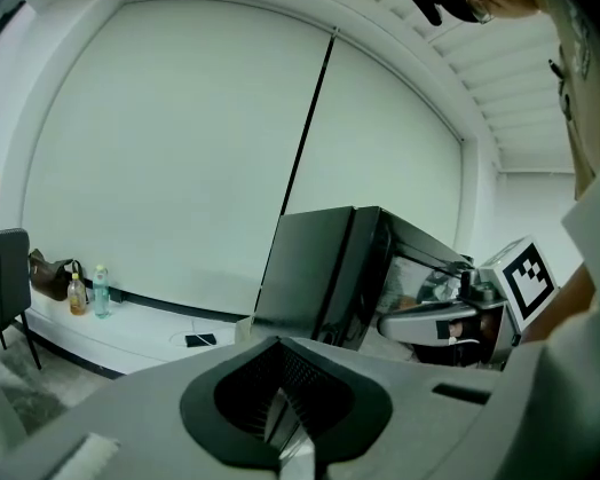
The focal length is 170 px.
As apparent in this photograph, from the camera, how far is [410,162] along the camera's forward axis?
1.182m

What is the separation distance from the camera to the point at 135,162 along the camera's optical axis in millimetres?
578

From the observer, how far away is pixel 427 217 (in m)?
1.300

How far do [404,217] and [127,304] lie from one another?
1879 millimetres

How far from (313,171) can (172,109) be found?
0.807 meters

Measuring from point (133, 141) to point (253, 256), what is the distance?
85.3 cm

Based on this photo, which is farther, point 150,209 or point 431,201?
point 431,201

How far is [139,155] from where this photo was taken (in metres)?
0.581

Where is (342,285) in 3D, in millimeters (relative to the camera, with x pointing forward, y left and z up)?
(192, -50, -52)

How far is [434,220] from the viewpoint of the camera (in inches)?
52.77

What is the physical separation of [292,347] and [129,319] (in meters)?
1.006

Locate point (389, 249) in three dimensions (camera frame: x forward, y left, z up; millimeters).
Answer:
(183, -99, -9)

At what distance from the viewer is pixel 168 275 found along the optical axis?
693 mm

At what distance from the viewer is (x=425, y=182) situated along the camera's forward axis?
1257 millimetres

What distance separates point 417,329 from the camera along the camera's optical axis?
0.135 metres

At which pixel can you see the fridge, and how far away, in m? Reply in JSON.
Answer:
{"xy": [320, 273], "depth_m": 0.234}

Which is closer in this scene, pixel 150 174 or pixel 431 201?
pixel 150 174

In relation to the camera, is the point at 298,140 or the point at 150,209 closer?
the point at 150,209
